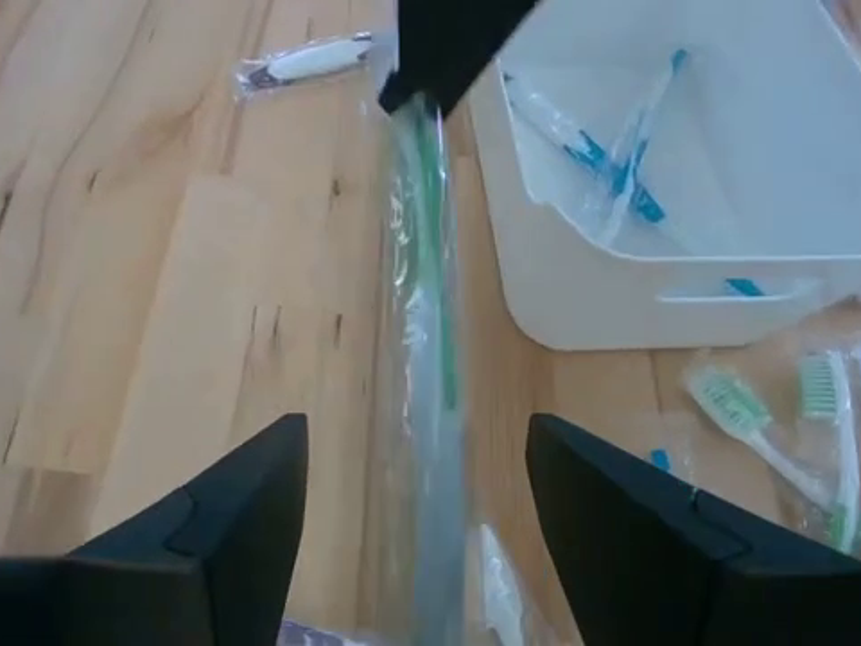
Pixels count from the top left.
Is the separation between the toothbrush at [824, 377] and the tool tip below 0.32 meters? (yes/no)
yes
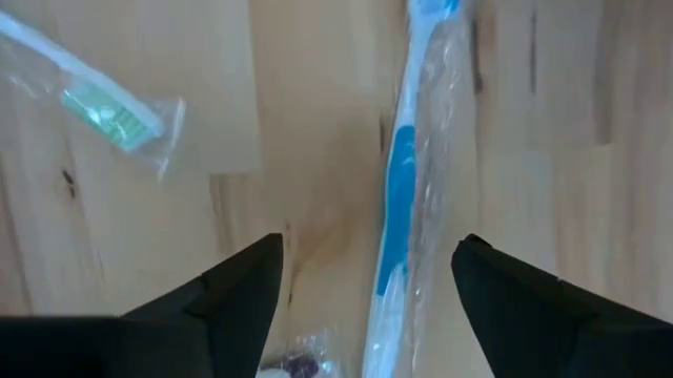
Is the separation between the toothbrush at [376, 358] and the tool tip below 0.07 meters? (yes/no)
yes
